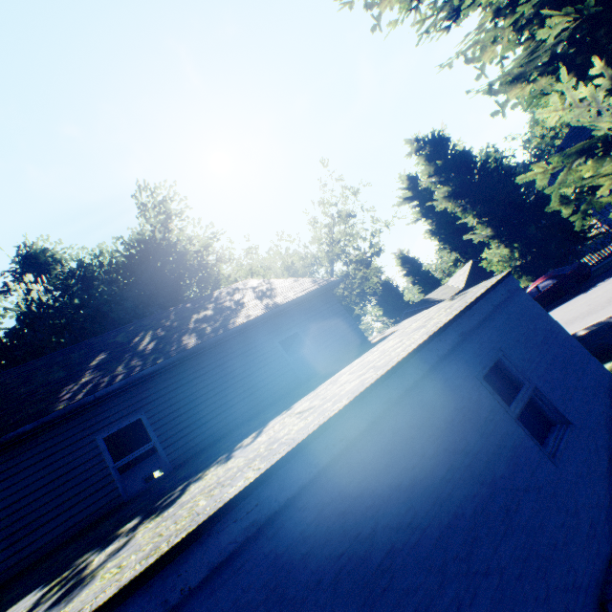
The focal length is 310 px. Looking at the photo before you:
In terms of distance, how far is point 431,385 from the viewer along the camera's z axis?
4.43 m

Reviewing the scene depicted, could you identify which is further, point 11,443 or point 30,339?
point 30,339

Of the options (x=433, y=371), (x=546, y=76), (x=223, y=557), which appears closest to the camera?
(x=223, y=557)

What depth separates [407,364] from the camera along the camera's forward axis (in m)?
4.43

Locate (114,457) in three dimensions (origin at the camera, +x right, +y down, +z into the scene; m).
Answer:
(-7.22, 5.71, 11.52)

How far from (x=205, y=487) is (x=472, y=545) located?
3148 millimetres

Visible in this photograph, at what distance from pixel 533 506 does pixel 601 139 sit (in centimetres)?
648

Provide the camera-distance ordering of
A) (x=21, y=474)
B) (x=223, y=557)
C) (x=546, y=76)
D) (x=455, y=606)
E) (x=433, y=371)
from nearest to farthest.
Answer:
(x=223, y=557), (x=455, y=606), (x=433, y=371), (x=546, y=76), (x=21, y=474)

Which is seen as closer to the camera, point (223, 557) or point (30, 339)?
point (223, 557)

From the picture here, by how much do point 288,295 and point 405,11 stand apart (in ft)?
28.8

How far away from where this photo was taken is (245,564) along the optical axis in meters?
2.70

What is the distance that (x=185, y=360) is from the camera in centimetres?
838

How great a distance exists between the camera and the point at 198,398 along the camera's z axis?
26.4 ft

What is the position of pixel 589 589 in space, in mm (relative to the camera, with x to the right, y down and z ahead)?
(3315, 3315, 3578)

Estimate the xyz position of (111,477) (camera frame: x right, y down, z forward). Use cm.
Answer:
(-421, 371, 661)

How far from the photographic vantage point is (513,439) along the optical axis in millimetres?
4391

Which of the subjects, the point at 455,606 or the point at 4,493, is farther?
the point at 4,493

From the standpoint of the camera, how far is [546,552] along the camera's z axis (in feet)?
12.0

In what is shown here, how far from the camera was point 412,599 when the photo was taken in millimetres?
2965

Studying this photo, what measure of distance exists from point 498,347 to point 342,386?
290cm

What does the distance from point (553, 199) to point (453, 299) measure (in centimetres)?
270

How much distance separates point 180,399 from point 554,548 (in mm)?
7546

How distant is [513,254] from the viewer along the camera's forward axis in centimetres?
2242
